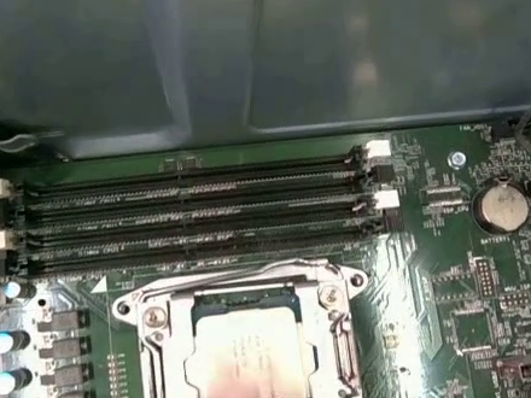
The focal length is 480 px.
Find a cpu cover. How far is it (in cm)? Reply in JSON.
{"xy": [176, 368], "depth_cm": 18.1}
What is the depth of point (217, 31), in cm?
12.7
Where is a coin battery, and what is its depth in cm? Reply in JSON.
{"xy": [500, 205], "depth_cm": 19.8}
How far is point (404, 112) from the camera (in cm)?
19.6
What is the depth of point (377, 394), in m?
0.189
